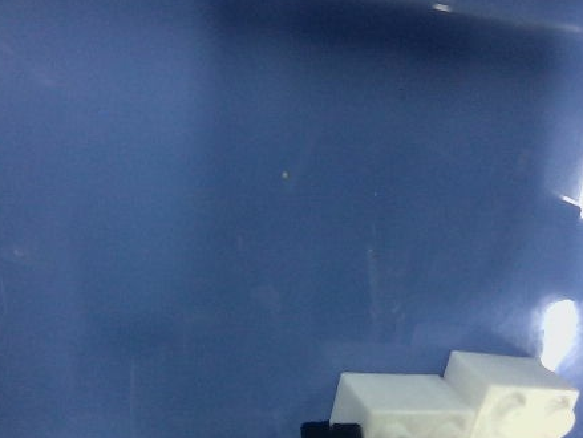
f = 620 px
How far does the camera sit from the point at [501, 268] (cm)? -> That's 17.7cm.
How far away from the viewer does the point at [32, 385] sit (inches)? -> It's about 5.6in away.
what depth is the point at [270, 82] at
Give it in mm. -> 141mm from the camera.
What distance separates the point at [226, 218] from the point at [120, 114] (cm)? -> approx 3.4cm
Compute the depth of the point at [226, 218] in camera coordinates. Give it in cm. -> Its depth is about 14.7cm.
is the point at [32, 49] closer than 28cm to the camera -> yes
